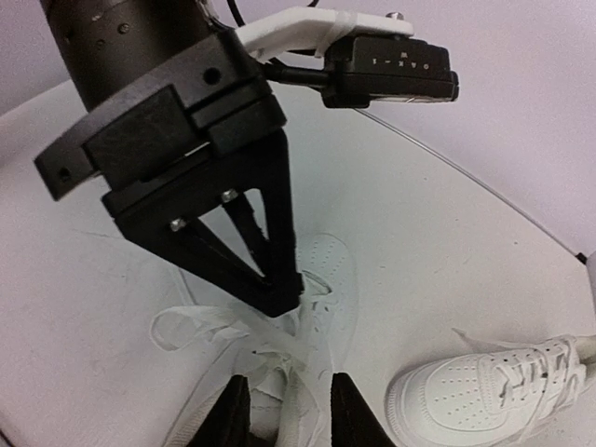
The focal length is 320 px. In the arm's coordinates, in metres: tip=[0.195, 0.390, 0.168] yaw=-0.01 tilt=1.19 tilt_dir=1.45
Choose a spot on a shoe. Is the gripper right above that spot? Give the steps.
Shoe: at (477, 399)
Going straight down, the gripper lands at: (236, 425)
Offset right in the image ≈ 0.195 m
Offset up in the image ≈ 0.003 m
Image right, in the arm's axes = (cos(yaw), sin(yaw)) = (cos(-0.01), sin(-0.01)) = (1.000, -0.010)
Image up, in the arm's axes = (-sin(yaw), cos(yaw)) = (0.010, 1.000)
Move = offset right * image right + offset up * image up = 0.195 * (1.000, -0.010) + 0.003 * (0.010, 1.000) = (0.195, 0.001) m
Goal = tip + move = (0.195, 0.390) + (0.195, 0.001) = (0.390, 0.391) m
Distance to move = sqrt(0.195^2 + 0.001^2) = 0.195 m
Lined up (within 0.02 m)? 0.195 >= 0.02, so no
